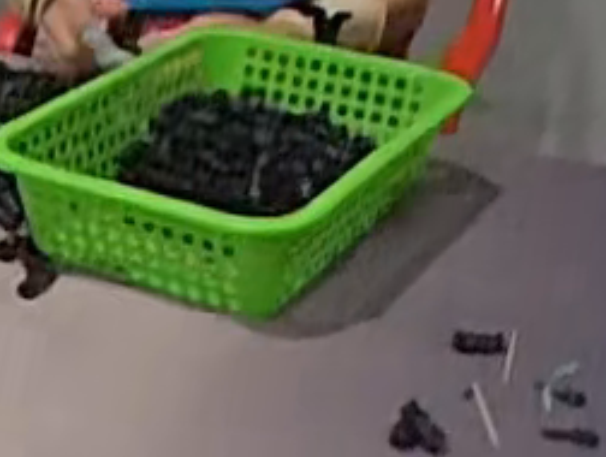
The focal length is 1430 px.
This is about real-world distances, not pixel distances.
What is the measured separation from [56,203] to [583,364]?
1.038 feet

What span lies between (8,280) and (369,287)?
0.221 metres

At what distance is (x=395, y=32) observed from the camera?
4.360 ft

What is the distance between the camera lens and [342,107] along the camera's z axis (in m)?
1.045

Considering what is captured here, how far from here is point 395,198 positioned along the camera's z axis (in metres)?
0.980

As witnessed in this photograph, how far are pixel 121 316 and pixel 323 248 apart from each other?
0.164 m

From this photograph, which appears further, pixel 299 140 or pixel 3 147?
pixel 299 140

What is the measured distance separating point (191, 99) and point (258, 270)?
186mm

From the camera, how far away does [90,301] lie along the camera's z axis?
32.46 inches

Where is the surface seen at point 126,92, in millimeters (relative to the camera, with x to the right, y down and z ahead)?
(-121, -93, 984)

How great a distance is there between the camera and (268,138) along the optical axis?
97.8 centimetres

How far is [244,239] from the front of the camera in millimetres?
822

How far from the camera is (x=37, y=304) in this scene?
83.3cm

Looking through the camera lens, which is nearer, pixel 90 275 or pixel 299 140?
pixel 90 275

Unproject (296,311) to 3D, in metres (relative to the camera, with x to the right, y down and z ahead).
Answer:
(-0.004, 0.049, 0.844)

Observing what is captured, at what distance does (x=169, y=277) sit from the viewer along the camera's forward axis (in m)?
0.861

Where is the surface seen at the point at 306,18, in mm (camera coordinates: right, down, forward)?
(2, -175, 1225)

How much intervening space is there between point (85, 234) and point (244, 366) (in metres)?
0.137

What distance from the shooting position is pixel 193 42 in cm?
108.8

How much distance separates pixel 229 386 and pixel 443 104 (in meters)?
0.284
